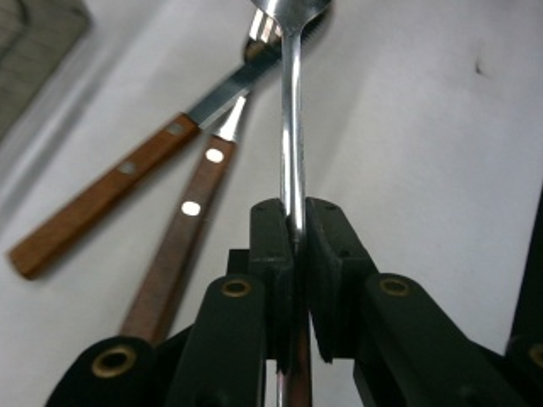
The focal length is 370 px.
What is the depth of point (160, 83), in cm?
18.9
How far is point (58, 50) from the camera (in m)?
0.182
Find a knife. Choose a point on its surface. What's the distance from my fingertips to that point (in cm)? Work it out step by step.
Where the fingertips would meet: pixel (294, 228), depth ~ 11.4 cm
Knife: pixel (41, 248), depth ~ 15.2 cm
Forward = object depth - fingertip depth = 15.2 - 11.4 = 3.8 cm
Right of the fingertips ~ -10.1 cm
Down from the fingertips ~ 1.1 cm
Distance = sqrt(forward**2 + right**2 + down**2) = sqrt(3.8**2 + (-10.1)**2 + 1.1**2) = 10.8 cm
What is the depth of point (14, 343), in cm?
15.0
